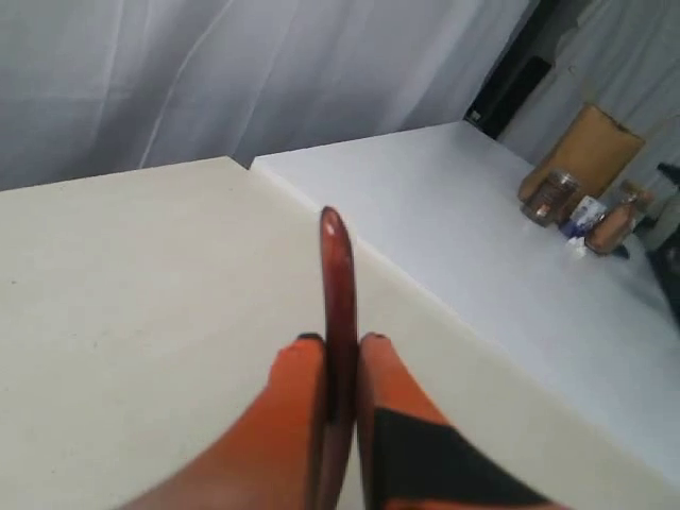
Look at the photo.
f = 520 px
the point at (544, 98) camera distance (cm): 295
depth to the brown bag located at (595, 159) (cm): 112
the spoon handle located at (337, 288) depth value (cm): 11
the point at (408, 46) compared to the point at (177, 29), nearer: point at (177, 29)
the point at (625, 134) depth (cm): 110
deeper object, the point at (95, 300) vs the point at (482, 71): point at (482, 71)
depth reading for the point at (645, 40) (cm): 260
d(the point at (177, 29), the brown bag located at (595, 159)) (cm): 90
